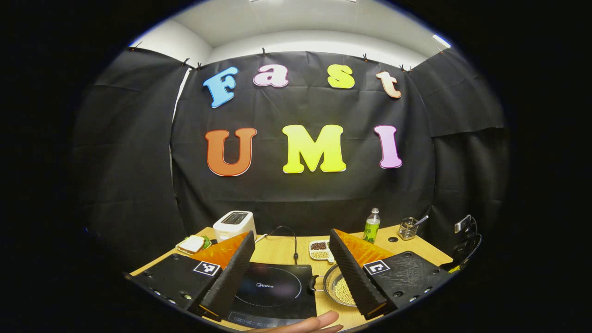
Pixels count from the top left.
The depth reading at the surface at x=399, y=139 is 71.4 cm.
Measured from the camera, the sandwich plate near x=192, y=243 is 40.9 cm away.
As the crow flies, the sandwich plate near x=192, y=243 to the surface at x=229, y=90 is 95.7 cm.
